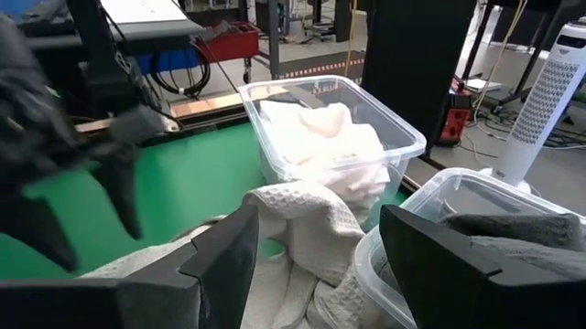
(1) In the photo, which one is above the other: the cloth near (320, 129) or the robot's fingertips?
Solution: the cloth near (320, 129)
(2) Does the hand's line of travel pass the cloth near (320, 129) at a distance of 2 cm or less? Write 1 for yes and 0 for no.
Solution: 0
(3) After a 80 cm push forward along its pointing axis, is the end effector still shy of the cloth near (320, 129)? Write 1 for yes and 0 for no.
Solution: 0
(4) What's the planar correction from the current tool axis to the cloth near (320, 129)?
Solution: right 2.6 cm, then down 5.3 cm
